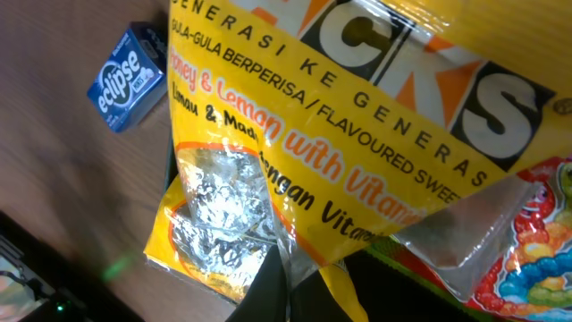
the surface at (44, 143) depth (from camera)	12 in
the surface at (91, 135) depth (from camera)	10 in
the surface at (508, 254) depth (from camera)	5 in
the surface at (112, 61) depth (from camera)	7 in
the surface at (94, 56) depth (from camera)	9 in
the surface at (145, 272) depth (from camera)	12 in
